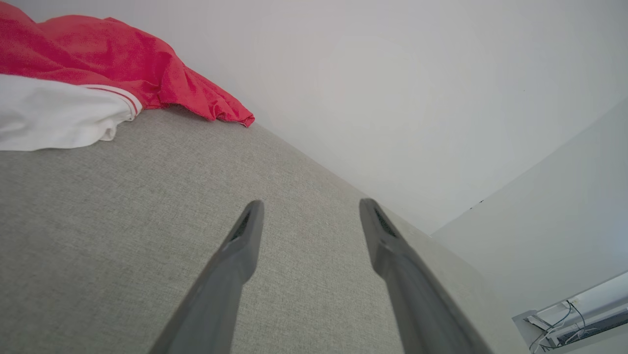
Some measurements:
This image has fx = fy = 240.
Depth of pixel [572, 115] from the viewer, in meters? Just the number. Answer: 0.590
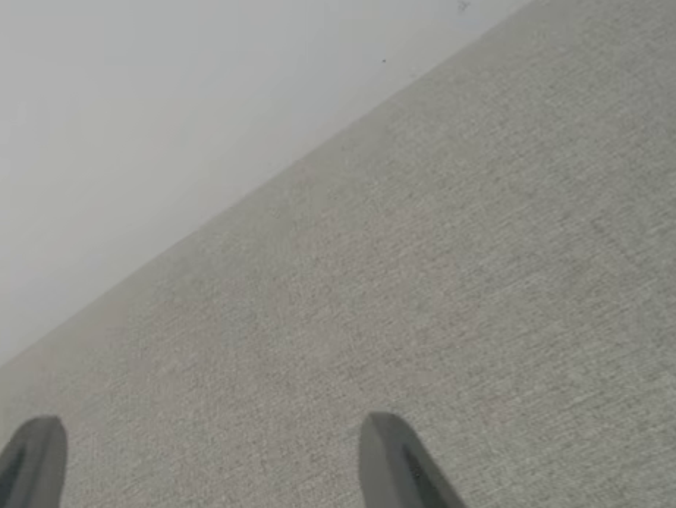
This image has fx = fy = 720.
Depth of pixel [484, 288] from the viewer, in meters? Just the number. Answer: 0.261
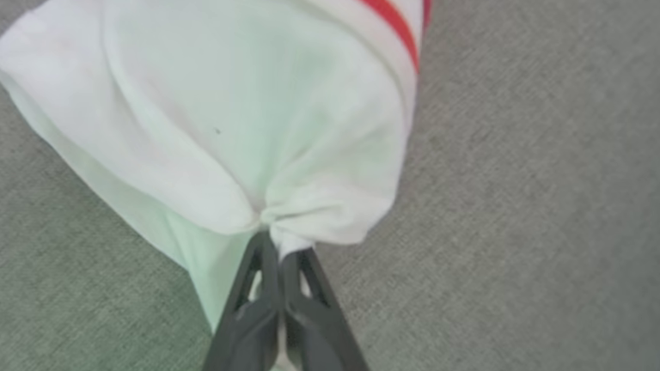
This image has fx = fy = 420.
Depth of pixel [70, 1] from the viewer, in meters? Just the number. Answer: 0.118
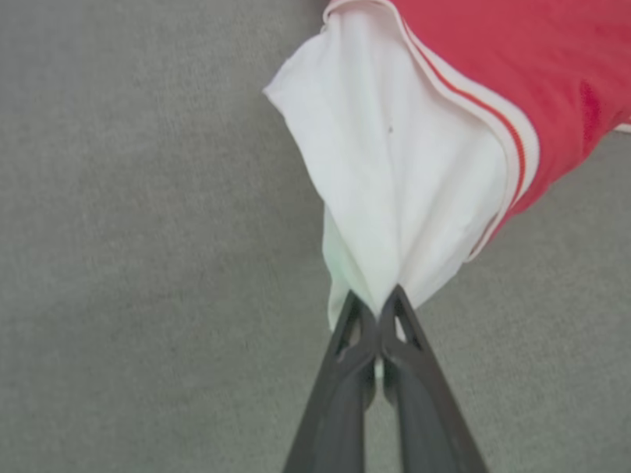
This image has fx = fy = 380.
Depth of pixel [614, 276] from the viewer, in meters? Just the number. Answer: 0.197
